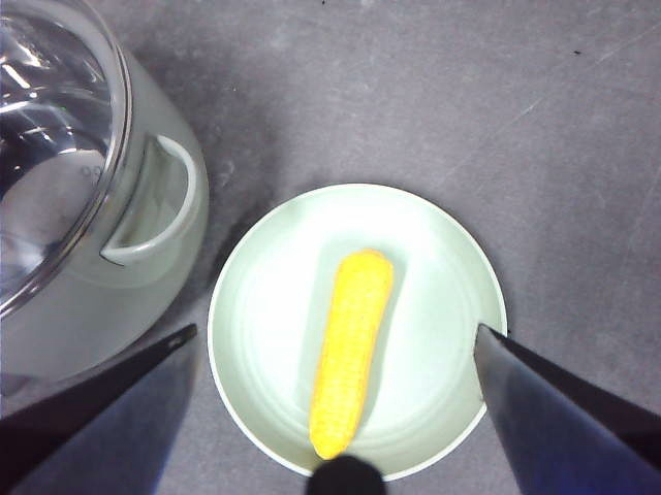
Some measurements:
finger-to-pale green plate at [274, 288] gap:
220mm
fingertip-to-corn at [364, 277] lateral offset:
17mm to the right
